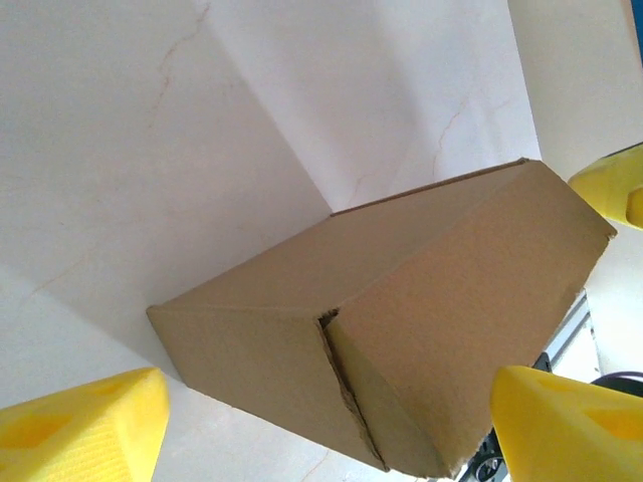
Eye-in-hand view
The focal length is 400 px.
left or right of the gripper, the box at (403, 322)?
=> right
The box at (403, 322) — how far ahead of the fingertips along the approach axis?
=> 1.9 centimeters
